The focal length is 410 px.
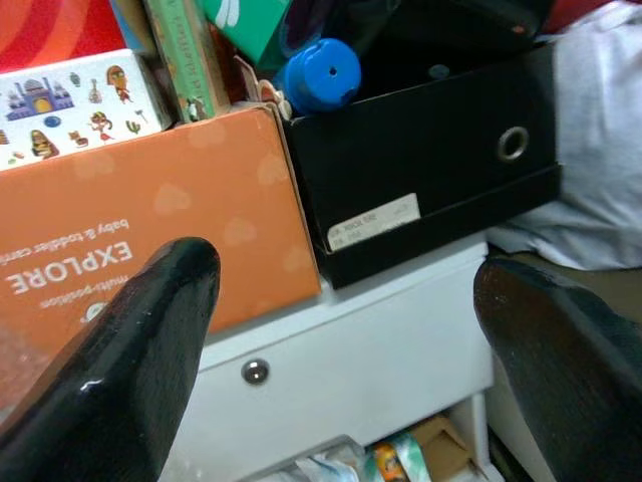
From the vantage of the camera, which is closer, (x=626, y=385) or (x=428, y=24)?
(x=626, y=385)

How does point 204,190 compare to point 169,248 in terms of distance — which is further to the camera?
point 204,190

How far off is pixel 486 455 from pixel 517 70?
1.348 feet

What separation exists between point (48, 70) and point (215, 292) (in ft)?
0.700

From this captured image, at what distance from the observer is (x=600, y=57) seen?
1.090 ft

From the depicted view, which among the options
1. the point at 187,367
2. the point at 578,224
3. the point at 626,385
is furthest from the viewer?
the point at 578,224

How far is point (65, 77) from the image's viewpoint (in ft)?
0.758

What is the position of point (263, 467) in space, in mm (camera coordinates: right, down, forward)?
(-53, 198, 355)

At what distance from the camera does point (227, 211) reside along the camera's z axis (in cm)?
25.4

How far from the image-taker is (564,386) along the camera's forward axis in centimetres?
6.9

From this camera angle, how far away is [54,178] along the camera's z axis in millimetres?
219

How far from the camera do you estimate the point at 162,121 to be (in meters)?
0.246

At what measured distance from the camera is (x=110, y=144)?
0.233 m

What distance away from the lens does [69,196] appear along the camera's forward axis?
0.224m

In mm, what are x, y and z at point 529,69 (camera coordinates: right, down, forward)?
(143, -119, 279)

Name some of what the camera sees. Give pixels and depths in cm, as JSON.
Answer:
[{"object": "black box", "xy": [431, 151], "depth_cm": 28.0}, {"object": "orange box", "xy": [150, 220], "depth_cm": 24.0}]

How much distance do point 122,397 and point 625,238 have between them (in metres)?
0.383

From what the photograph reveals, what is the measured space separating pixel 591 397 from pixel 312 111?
0.213 meters
